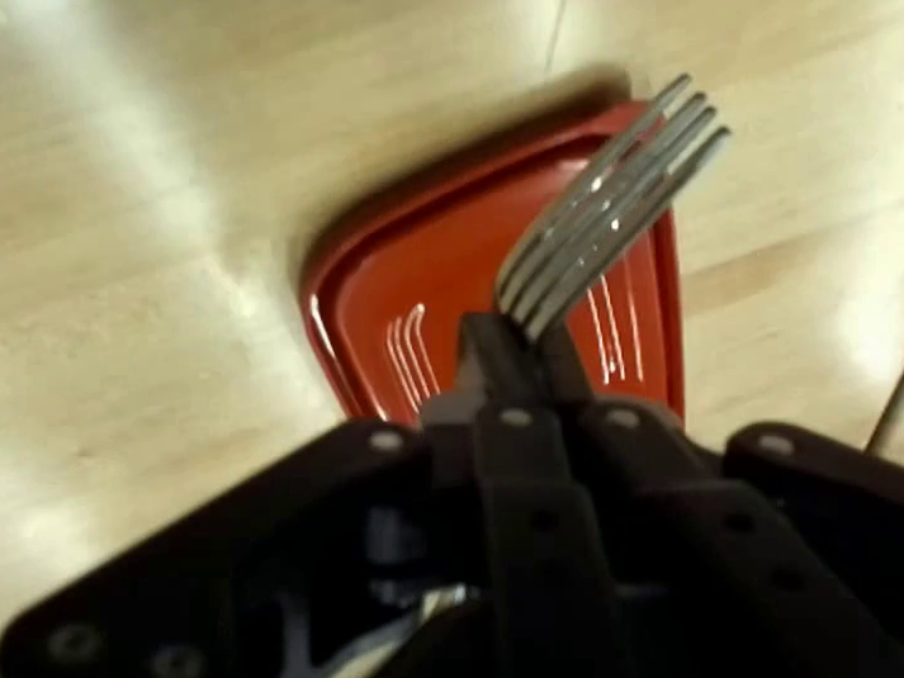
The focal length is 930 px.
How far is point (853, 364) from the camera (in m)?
0.411
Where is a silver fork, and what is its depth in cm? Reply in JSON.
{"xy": [601, 212], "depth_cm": 15.9}
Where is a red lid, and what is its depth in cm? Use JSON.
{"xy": [405, 266], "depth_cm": 25.7}
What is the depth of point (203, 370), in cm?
27.8
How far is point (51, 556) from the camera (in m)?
0.319
